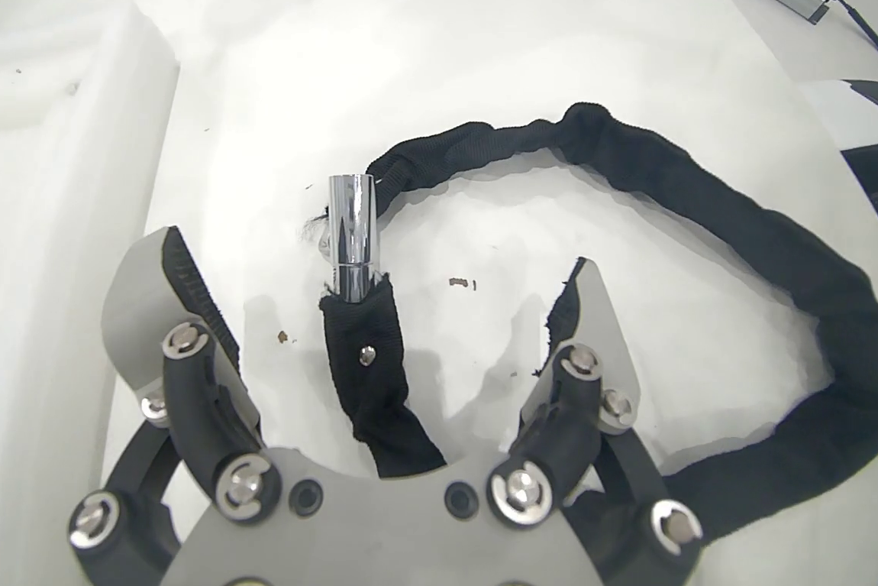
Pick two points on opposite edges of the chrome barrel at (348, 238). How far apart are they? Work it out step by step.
Actual size ≈ 1.7 cm
Endpoints: (328, 240), (377, 236)
Apparent size = sqrt((377 - 328)^2 + (240 - 236)^2) = 49 px
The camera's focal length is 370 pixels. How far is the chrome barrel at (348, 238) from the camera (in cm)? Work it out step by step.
Distance = focal length * actual size / apparent size = 370 * 1.7 / 49 = 12.8 cm
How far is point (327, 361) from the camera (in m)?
0.155
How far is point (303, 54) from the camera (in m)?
0.228
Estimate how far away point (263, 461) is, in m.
0.061
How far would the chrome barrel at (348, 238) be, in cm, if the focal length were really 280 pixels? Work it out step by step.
Distance = focal length * actual size / apparent size = 280 * 1.7 / 49 = 9.7 cm
